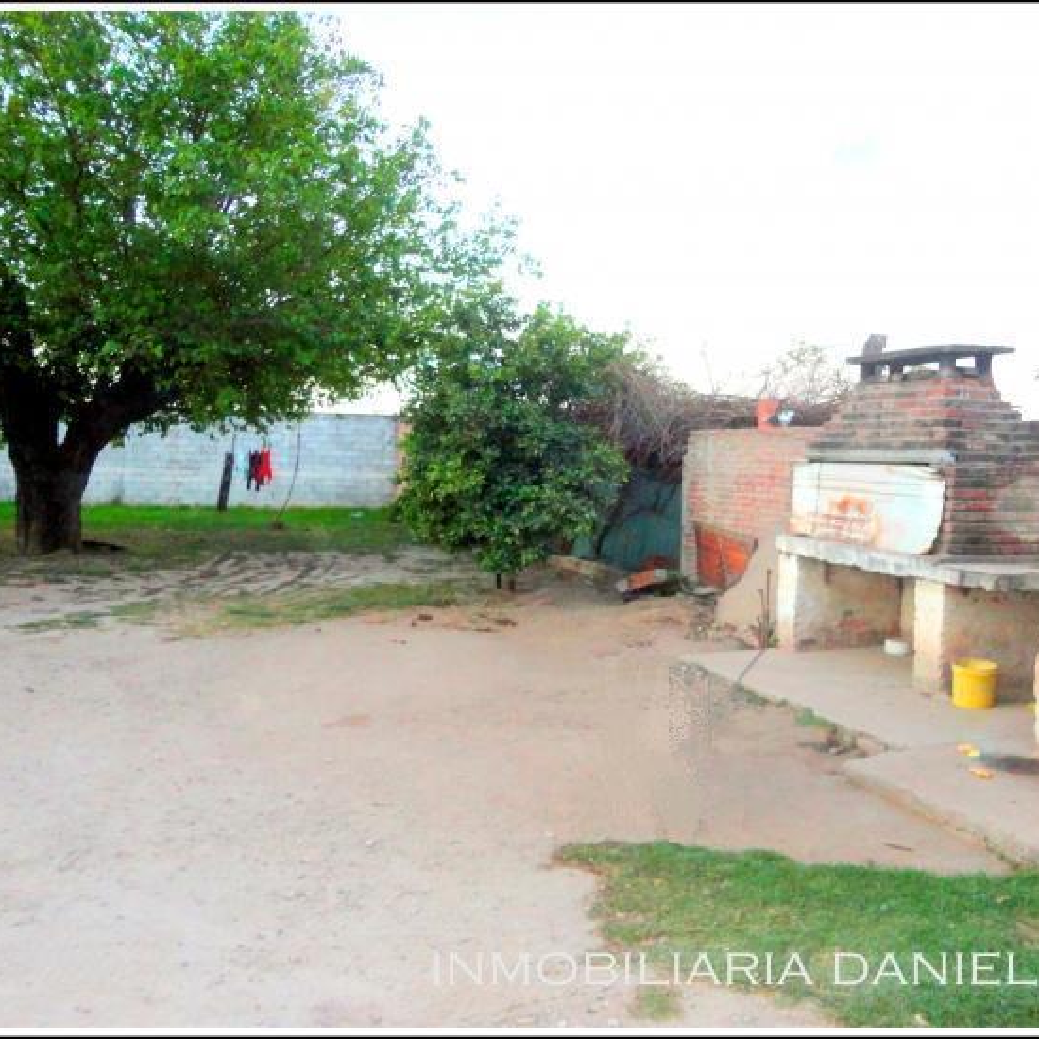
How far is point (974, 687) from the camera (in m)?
6.762
